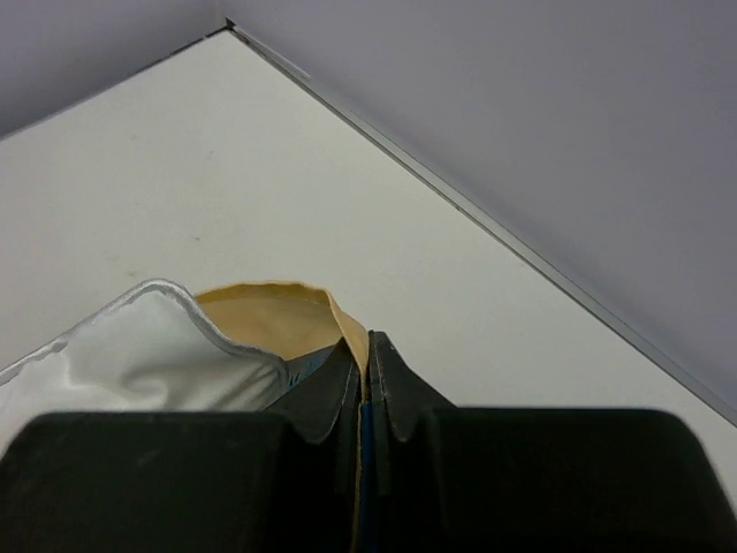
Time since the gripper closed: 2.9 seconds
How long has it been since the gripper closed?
2.9 seconds
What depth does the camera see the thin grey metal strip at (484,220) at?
63.4 cm.
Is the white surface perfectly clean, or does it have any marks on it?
A few small, faint specks
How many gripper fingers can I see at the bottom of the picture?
There are two gripper fingers.
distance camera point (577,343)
55.8 cm.
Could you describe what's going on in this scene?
A dark gripper is pinching some fabric with a yellowish edge and a bit of blue, next to a pale, silvery piece of cloth. Behind it is a mostly bare white surface bordered by plain greyish-purple walls.
